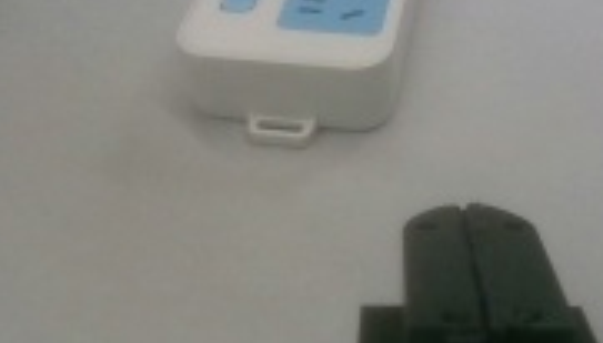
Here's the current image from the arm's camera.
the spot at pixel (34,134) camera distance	26 cm
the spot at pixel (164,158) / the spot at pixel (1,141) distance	6 cm
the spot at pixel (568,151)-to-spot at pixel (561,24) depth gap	4 cm
